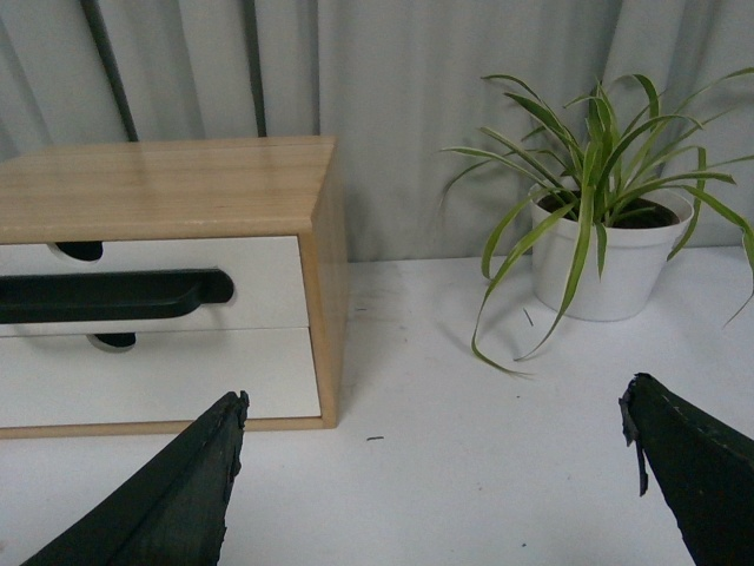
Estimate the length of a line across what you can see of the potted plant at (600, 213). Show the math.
Physical size ≈ 29.2 cm
Endpoints: (597, 82), (604, 319)
Size in pixels = √((604 − 597)² + (319 − 82)²) = 237 px
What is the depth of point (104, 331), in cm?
37.2
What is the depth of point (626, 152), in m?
0.565
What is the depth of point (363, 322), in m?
0.592
